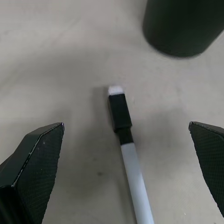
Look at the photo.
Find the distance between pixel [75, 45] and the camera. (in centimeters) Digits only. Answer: 15.3
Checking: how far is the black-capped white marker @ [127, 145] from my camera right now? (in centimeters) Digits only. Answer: 12.0
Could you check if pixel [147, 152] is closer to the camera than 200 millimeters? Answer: yes
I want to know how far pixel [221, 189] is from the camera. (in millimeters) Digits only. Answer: 74
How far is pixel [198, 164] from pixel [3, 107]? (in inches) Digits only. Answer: 5.4
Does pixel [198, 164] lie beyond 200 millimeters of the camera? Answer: no
